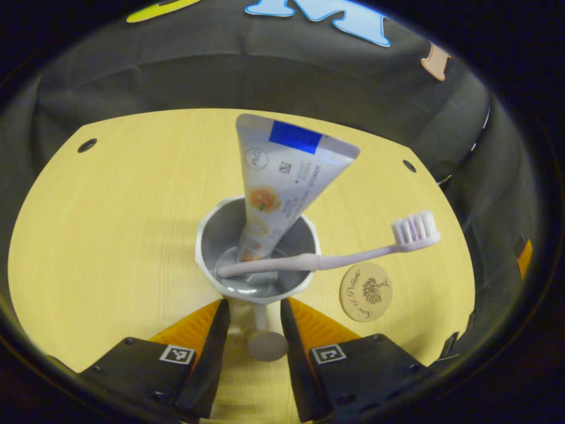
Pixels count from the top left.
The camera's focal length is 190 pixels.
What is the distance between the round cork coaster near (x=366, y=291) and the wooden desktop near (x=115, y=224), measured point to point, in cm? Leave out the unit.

37.3

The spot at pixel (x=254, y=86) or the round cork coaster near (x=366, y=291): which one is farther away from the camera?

spot at pixel (x=254, y=86)

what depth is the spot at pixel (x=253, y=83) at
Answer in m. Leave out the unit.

0.369

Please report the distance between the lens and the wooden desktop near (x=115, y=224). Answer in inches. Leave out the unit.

7.2

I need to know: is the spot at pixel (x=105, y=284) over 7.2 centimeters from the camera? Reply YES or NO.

YES

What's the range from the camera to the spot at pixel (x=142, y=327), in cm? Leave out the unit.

12.9

